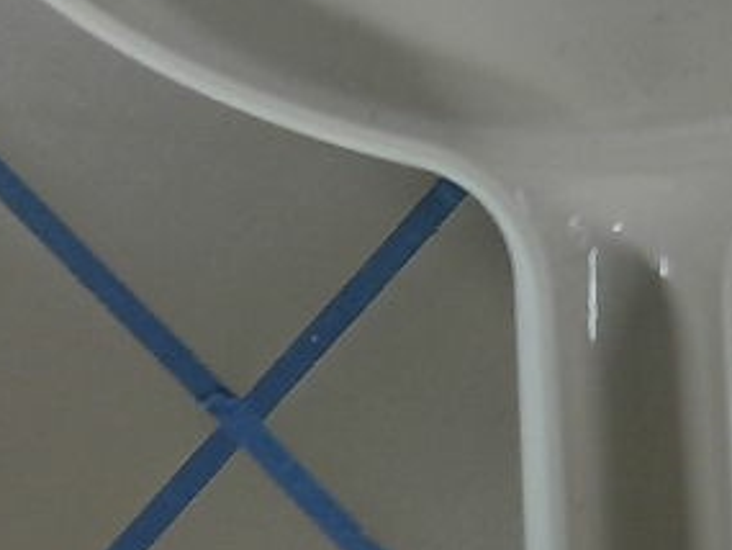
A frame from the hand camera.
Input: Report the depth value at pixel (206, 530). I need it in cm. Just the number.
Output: 39.6
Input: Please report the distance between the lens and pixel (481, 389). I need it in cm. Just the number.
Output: 37.4
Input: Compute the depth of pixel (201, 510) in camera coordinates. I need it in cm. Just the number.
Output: 39.7
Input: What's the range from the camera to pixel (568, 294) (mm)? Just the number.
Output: 153
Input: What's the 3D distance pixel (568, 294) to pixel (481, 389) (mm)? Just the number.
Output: 224
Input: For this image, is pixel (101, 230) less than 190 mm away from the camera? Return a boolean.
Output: False
